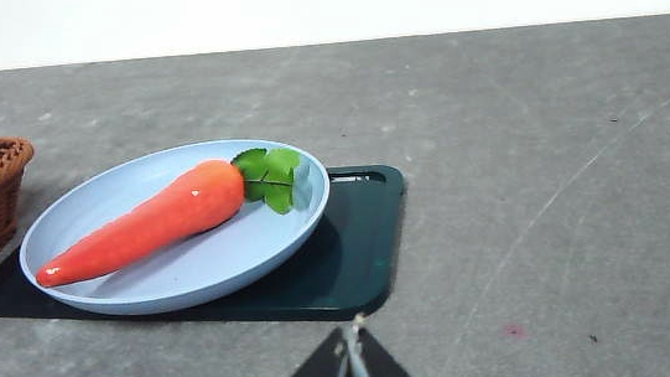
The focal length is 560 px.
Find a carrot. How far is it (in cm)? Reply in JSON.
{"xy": [206, 195], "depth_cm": 35.9}
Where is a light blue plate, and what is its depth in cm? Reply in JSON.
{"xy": [213, 263], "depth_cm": 35.3}
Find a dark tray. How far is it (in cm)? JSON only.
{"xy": [337, 278], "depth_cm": 33.0}
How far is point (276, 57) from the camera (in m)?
0.724
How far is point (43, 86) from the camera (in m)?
0.751
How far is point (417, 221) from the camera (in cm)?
37.6
